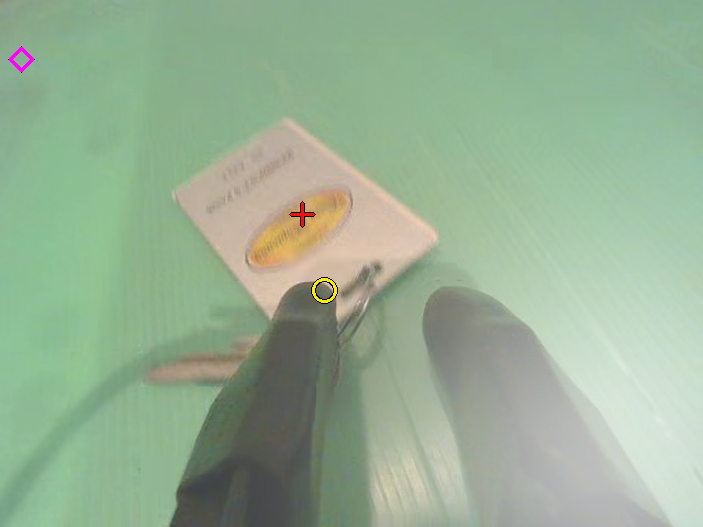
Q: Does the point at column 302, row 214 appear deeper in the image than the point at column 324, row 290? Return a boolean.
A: true
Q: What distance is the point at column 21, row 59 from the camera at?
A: It's about 27.0 centimeters away.
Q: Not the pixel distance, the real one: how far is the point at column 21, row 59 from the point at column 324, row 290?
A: Roughly 29.0 centimeters.
